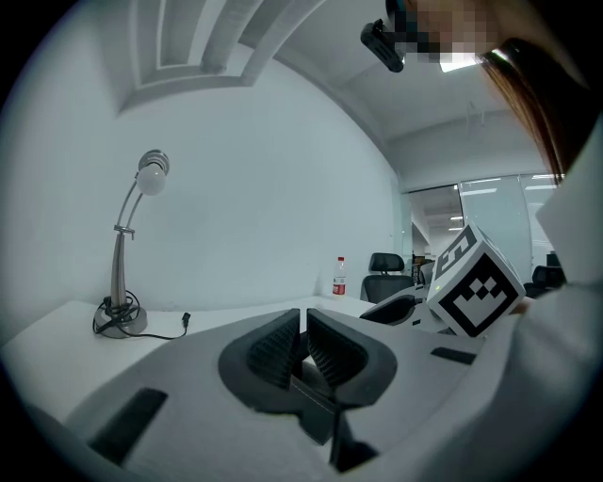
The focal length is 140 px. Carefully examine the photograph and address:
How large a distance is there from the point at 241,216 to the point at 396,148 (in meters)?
3.178

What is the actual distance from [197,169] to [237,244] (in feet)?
1.066

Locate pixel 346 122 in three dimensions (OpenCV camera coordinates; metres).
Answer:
(0.415, -1.111, 1.086)

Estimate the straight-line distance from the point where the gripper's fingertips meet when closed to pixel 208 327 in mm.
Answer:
397

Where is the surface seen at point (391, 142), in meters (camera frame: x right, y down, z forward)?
(1.799, -1.975, 2.258)

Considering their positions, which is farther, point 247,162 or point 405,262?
point 405,262

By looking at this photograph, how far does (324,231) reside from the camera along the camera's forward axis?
0.815 meters

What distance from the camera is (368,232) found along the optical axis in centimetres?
117.2

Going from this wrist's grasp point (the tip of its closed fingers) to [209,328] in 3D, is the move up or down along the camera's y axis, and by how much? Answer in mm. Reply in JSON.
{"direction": "down", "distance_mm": 194}

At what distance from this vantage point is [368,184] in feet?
4.026

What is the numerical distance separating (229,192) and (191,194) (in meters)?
0.140

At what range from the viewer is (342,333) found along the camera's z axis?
0.220 ft

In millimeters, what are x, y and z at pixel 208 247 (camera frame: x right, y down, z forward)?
(-332, 25, 452)

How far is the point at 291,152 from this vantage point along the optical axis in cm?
68.7

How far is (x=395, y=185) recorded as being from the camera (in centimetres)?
182.1

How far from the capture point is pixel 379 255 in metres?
1.209

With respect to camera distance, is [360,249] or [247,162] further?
[360,249]

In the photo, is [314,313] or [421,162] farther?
[421,162]

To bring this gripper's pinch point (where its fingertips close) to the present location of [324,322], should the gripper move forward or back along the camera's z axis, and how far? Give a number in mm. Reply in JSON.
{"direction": "back", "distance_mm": 27}

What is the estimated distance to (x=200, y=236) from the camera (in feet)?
1.430

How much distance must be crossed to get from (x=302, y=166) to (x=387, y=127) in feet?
8.797

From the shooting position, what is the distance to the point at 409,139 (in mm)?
2029

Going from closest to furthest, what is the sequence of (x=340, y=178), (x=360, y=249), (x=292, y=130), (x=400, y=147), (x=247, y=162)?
1. (x=247, y=162)
2. (x=292, y=130)
3. (x=340, y=178)
4. (x=360, y=249)
5. (x=400, y=147)

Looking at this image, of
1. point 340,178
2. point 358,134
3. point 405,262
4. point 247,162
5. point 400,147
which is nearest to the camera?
point 247,162

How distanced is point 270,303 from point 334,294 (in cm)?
32.0

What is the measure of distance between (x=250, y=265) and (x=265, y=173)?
1.329 ft

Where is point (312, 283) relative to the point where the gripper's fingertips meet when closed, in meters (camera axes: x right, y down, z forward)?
(0.047, 0.183, 0.639)
